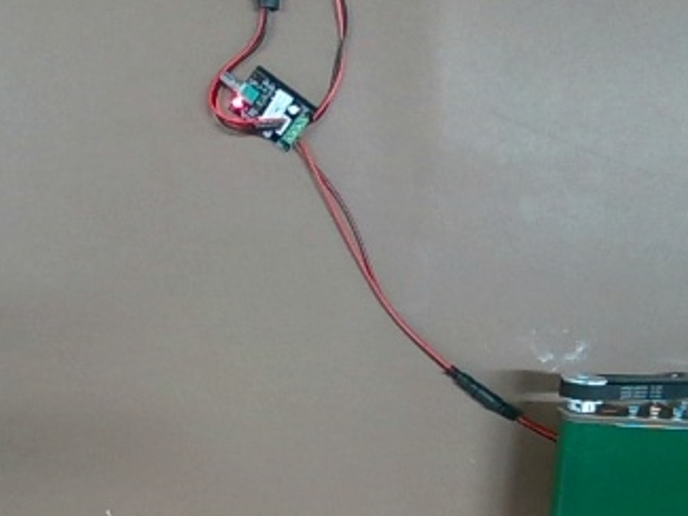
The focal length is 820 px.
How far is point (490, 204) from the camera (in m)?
0.560
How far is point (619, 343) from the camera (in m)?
0.575
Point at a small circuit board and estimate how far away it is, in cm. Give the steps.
Pixel: (267, 102)
Opposite edges: (239, 84), (302, 131)
Apparent span = sqrt((302 - 239)**2 + (131 - 84)**2) = 79 px
Physical span ~ 5.1 cm
Depth = focal length * physical span / apparent span = 820 * 5.1 / 79 = 52.9 cm
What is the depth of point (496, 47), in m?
0.543
